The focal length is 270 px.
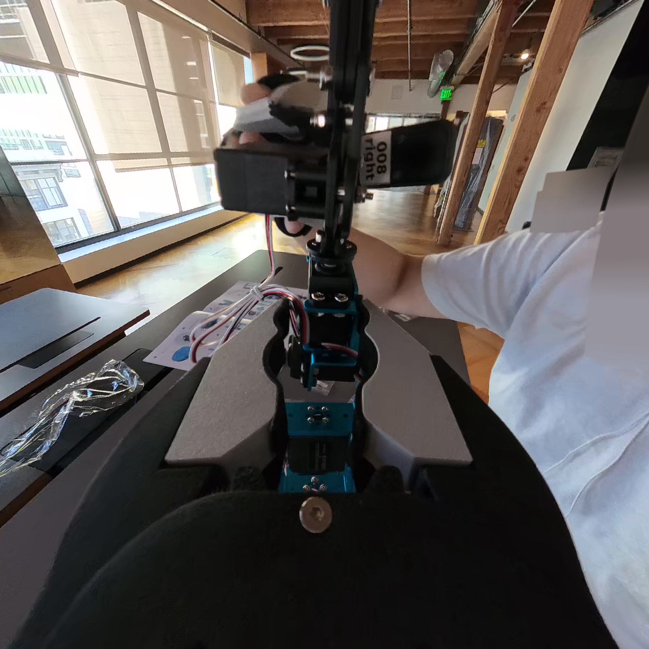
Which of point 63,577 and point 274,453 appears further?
point 274,453

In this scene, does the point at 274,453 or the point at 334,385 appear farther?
the point at 334,385

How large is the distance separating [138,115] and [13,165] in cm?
170.3

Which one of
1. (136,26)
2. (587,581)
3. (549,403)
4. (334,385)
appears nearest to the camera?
(587,581)

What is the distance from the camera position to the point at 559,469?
0.260 meters

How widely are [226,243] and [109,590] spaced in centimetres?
491.6

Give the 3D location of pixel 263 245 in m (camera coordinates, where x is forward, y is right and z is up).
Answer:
(4.499, -1.003, 1.299)

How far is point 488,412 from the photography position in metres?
0.073

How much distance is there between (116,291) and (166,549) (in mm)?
3737

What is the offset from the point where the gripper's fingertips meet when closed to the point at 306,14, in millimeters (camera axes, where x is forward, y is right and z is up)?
(4434, -304, 5210)

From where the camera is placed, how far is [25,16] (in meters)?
2.404

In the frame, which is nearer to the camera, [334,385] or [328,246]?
[328,246]

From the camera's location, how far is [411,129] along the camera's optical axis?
217 millimetres

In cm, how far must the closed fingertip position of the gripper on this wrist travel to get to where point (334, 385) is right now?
39.4

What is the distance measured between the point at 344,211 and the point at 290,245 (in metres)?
4.680

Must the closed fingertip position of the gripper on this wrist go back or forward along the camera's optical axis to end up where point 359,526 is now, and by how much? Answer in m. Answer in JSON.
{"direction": "back", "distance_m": 0.104}

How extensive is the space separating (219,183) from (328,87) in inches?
2.12

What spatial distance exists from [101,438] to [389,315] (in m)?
0.647

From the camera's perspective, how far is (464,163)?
4059 millimetres

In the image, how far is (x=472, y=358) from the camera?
88.54 inches

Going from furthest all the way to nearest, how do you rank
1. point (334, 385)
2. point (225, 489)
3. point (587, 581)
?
1. point (334, 385)
2. point (587, 581)
3. point (225, 489)

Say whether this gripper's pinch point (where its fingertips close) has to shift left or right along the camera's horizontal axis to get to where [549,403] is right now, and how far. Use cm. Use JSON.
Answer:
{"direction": "right", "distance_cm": 23.4}

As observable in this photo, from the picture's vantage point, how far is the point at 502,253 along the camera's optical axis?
0.339 meters

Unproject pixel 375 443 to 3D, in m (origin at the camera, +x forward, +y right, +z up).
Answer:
(0.069, 0.013, -0.030)

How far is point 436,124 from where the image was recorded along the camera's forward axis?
208 mm

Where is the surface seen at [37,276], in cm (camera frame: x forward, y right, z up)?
(232.0, -244.9, 40.7)

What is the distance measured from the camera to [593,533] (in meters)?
0.223
